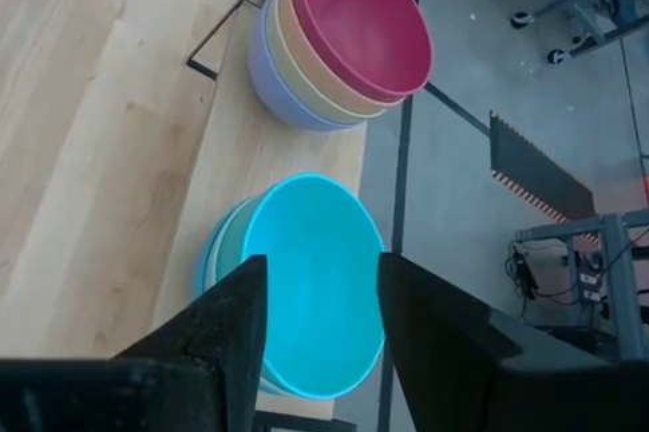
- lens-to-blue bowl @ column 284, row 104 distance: 38.8 centimeters
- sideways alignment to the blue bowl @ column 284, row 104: Left by 0.6 centimeters
